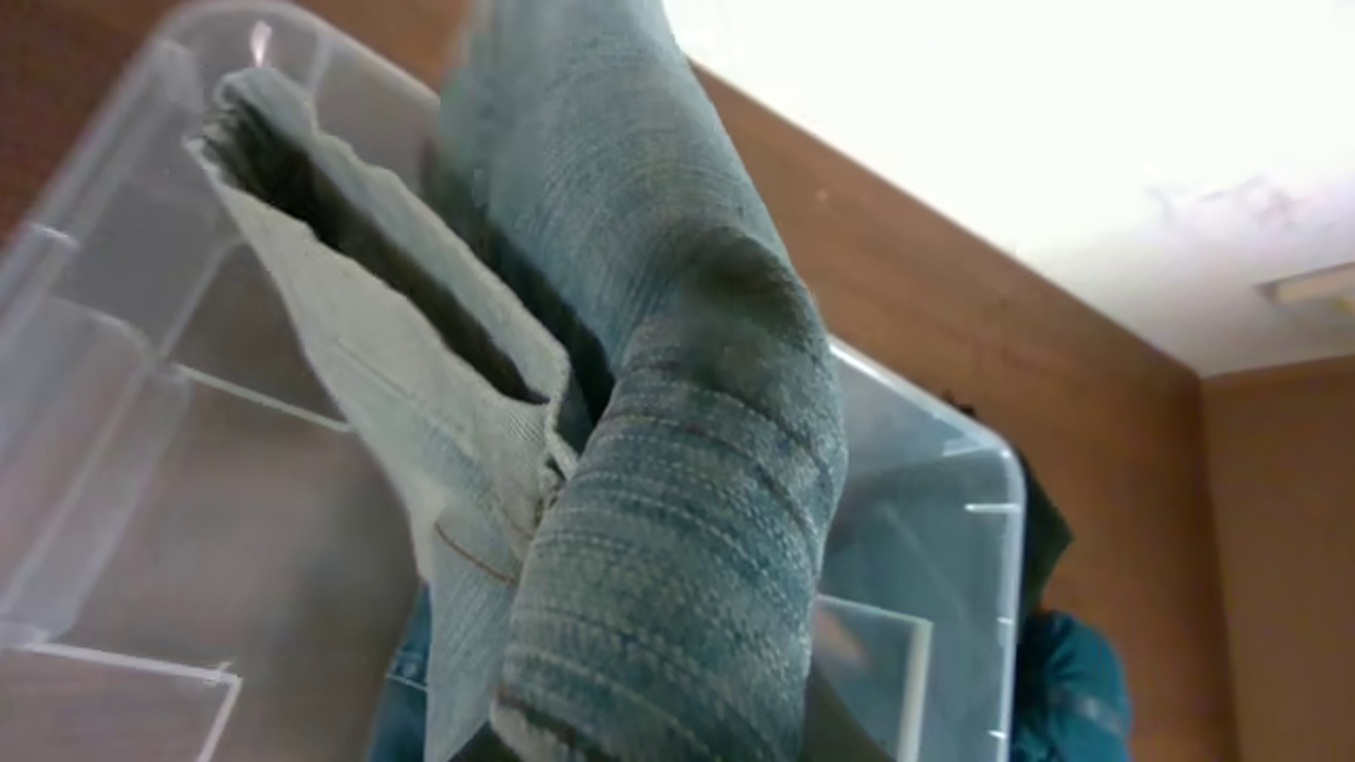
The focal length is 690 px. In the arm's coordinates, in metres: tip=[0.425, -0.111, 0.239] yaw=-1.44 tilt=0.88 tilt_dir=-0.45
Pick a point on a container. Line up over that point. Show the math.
Container: at (208, 568)
Spot straight below the gripper: (360, 574)
Error right in the picture ≈ -0.054 m
Error up in the picture ≈ 0.003 m
Picture right, in the arm's axes = (cos(yaw), sin(yaw)) = (cos(-1.44), sin(-1.44)) = (0.130, -0.991)
Picture up, in the arm's axes = (-sin(yaw), cos(yaw)) = (0.991, 0.130)
Move = error right × picture right + error up × picture up = -0.054 × (0.130, -0.991) + 0.003 × (0.991, 0.130) = (-0.004, 0.054) m
Target = tip + move = (0.425, -0.111) + (-0.004, 0.054) = (0.421, -0.057) m
Distance to move = √((-0.004)² + 0.054²) = 0.054 m
Lined up before the move (within 0.02 m)? 0.054 ≥ 0.02, so no
